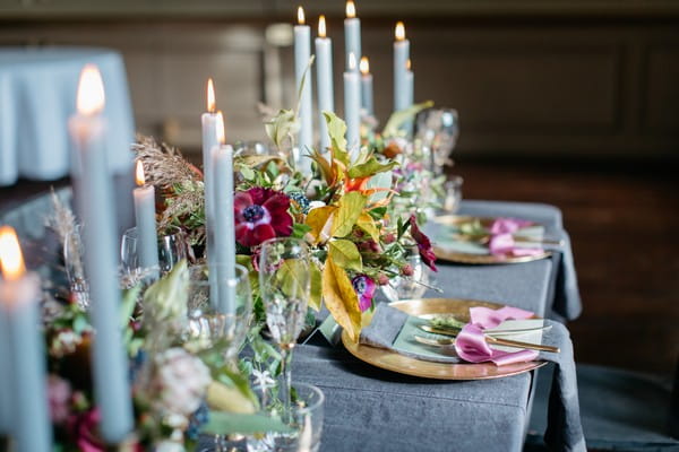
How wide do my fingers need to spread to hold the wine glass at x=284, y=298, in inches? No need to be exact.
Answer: 2 inches or so.
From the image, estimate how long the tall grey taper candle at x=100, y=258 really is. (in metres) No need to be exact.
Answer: It comes to about 0.35 metres.
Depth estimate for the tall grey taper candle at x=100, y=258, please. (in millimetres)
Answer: Around 1260 millimetres.
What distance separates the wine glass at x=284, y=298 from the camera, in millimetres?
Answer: Roughly 1630 millimetres from the viewpoint.
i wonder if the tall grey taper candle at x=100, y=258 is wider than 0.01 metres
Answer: Yes.
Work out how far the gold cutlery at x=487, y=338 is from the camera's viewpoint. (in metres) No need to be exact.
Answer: Around 1.90 metres.
